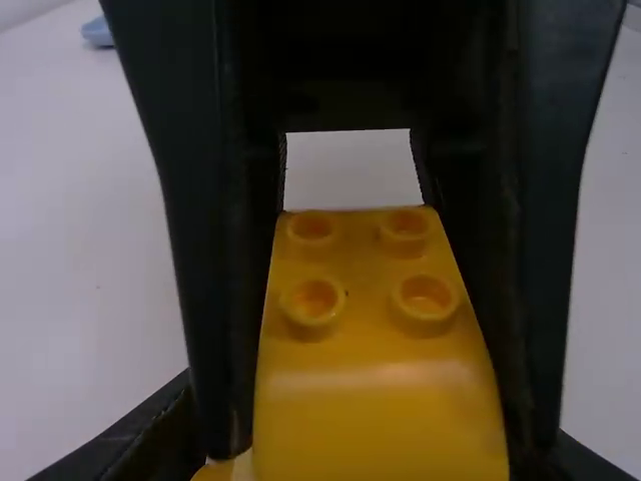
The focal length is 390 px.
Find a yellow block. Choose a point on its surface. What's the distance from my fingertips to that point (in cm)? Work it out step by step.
Where the fingertips would meet: at (331, 386), depth ≈ 9.5 cm
Yellow block: at (376, 372), depth ≈ 5.2 cm
Forward = object depth - fingertip depth = 5.2 - 9.5 = -4.3 cm
Right of the fingertips ≈ 0.6 cm
Down from the fingertips ≈ -1.8 cm
Distance = √(forward² + right² + down²) = √((-4.3)² + 0.6² + (-1.8)²) = 4.7 cm
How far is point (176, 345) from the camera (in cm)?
12.9
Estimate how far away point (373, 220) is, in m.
0.070
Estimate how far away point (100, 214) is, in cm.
18.3
